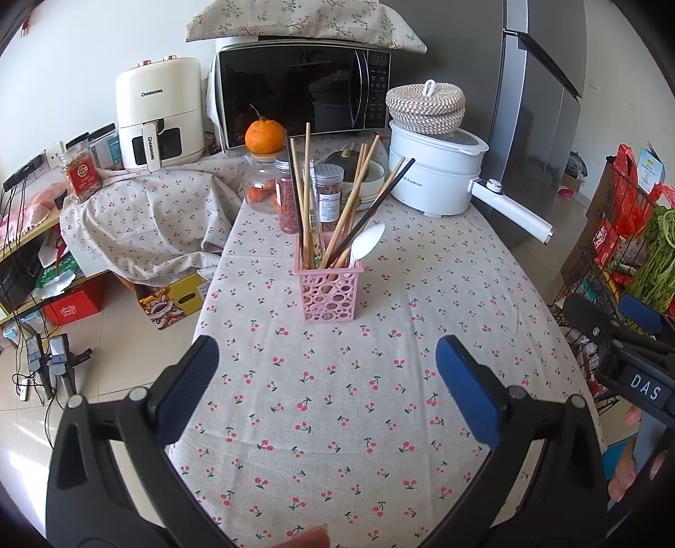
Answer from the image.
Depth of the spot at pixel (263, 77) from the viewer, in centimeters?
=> 45.3cm
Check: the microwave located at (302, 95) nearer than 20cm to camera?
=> nope
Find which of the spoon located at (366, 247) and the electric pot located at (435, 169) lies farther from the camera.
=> the electric pot
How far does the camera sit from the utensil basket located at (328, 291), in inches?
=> 12.1in
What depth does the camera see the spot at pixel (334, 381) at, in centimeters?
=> 28.5cm
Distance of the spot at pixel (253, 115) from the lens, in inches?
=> 19.9in
